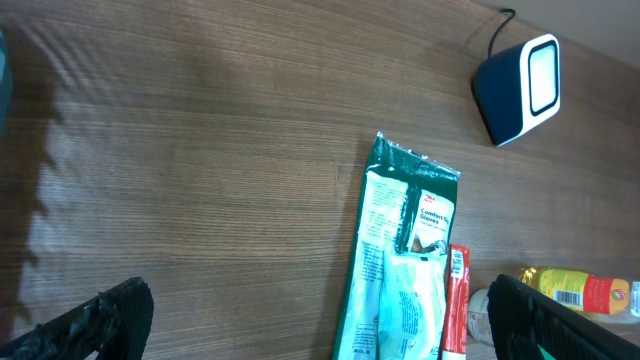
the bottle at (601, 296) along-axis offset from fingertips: 7.8 inches
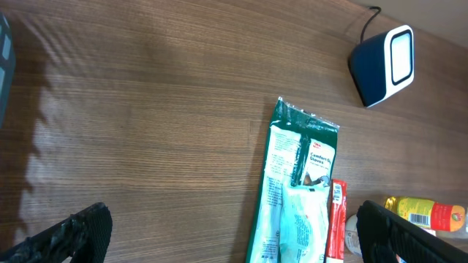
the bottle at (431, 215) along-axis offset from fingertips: 8.2 inches
